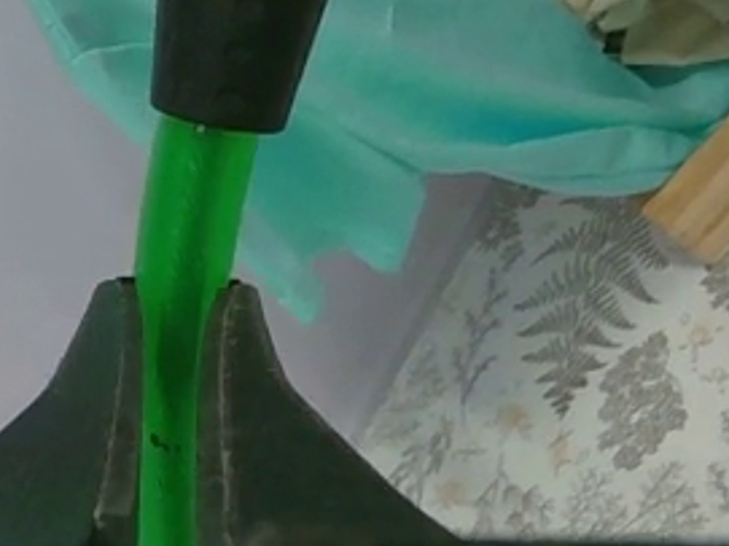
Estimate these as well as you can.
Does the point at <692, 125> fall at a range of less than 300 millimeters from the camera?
no
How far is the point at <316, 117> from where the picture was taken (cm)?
approximately 48.9 centimeters
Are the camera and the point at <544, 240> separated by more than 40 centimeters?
yes
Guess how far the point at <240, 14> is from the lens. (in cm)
approximately 12.7 centimeters
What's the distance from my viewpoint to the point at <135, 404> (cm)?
approximately 10.2 centimeters
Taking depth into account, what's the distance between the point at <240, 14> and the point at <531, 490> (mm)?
approximately 567 millimeters
